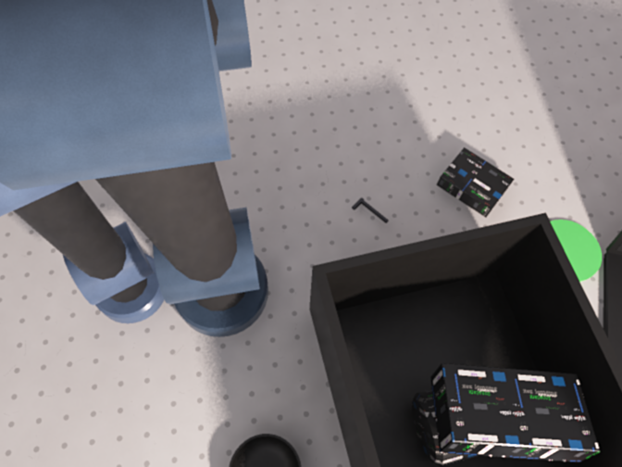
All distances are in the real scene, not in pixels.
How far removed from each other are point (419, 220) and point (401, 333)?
0.616 feet

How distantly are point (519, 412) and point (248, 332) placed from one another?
0.368 meters

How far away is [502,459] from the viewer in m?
0.697

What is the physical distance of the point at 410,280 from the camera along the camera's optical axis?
2.407 feet

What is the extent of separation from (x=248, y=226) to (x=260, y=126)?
341 millimetres

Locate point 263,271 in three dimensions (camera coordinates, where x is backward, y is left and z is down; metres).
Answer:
(-0.767, 0.068, 0.054)

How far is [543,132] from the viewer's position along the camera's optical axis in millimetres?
924

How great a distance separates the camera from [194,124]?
0.818ft

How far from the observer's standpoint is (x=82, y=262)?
588mm

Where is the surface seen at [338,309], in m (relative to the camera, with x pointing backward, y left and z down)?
(-0.771, -0.039, 0.109)

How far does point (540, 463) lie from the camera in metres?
0.695

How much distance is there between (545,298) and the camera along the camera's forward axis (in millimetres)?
684

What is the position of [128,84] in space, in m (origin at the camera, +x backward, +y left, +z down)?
(-0.233, 0.080, -0.065)

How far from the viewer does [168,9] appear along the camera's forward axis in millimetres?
231

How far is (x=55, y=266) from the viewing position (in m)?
0.798

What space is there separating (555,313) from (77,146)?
1.991 ft
